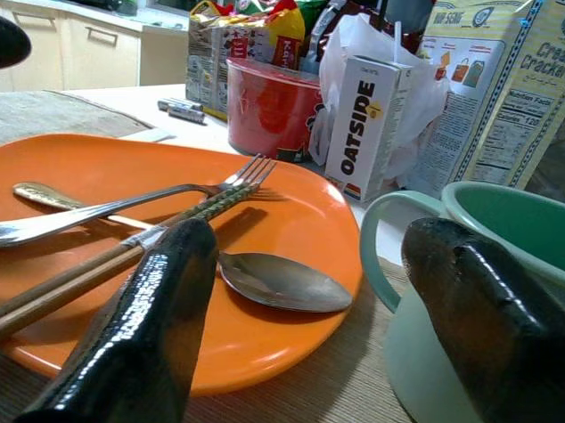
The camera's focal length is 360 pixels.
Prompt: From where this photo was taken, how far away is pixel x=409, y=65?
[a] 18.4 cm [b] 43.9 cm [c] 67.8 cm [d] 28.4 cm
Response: d

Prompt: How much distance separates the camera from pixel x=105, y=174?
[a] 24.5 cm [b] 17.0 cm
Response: a

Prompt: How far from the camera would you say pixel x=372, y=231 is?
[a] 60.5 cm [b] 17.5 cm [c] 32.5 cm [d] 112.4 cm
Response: b

